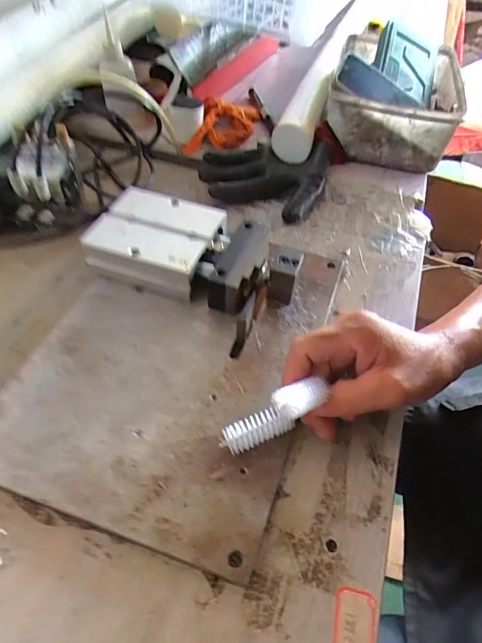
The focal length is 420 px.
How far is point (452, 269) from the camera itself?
3.299 ft

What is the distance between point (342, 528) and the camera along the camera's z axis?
287 mm

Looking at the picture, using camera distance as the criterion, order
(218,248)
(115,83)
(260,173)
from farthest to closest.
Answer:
(260,173) → (115,83) → (218,248)

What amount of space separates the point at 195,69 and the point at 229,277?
1.381ft

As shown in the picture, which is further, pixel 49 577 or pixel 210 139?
pixel 210 139

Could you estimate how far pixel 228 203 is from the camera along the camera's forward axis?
0.520m

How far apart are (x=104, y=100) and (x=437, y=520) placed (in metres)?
0.601

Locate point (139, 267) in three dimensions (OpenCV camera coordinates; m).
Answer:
(-0.093, -0.050, 0.391)

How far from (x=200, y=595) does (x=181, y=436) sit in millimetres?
102

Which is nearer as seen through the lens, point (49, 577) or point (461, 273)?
point (49, 577)

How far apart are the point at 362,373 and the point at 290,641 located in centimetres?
17.0

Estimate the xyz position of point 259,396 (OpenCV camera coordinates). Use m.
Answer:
(0.015, 0.061, 0.339)

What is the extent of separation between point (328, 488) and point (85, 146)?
0.549 meters

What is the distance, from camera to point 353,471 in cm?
31.4

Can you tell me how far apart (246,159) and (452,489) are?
18.24 inches

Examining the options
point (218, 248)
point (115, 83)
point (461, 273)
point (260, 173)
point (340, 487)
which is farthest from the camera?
point (461, 273)

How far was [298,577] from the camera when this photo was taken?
0.267 m

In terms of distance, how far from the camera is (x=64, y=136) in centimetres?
45.3

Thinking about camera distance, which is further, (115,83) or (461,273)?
(461,273)

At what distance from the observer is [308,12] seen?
595 mm

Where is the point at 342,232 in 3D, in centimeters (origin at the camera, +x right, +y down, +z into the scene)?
(12.1, -10.6, 50.2)

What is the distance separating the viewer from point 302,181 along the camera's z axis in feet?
1.674

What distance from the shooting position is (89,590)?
0.849ft
